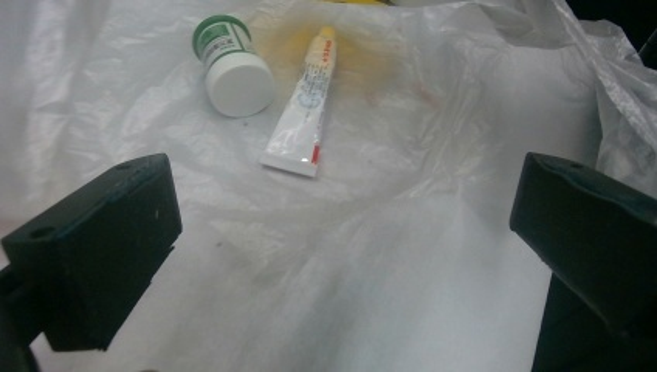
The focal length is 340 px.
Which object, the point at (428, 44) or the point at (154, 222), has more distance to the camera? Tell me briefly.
I'd go with the point at (428, 44).
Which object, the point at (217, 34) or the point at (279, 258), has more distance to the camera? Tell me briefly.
I'd go with the point at (217, 34).
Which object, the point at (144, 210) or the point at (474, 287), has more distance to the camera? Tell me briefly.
I'd go with the point at (474, 287).
